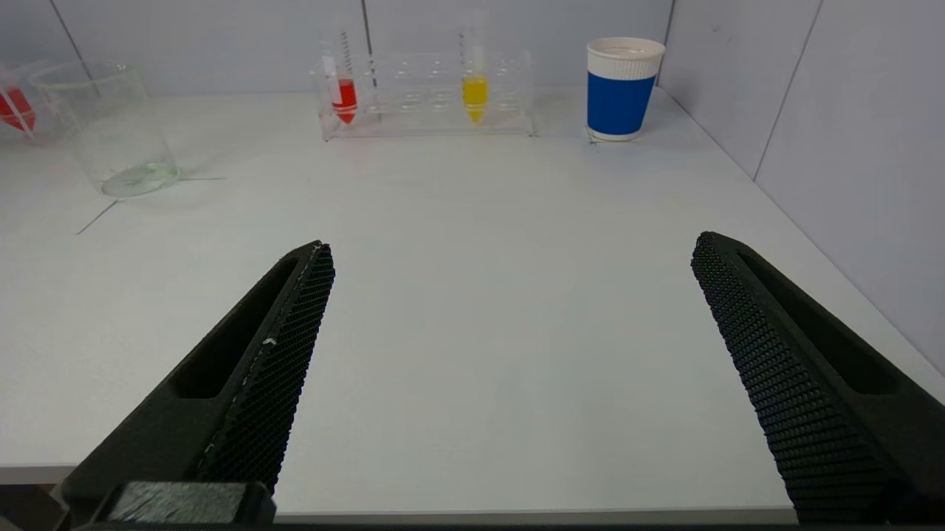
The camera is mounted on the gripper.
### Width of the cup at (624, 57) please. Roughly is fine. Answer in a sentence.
I'd estimate 63 millimeters.

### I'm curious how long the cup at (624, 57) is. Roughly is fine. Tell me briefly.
Roughly 109 millimeters.

